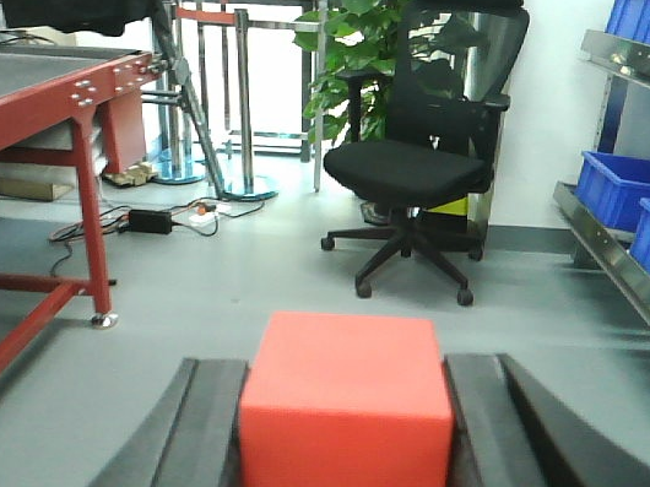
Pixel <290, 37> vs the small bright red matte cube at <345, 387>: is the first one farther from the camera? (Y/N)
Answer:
Y
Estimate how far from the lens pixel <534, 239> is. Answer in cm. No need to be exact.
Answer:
244 cm
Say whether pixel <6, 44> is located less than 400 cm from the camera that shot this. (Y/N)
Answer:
Y
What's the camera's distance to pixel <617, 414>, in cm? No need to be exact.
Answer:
159 cm
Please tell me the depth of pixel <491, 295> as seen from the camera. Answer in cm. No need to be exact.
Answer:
214 cm
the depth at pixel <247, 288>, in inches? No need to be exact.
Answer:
84 in
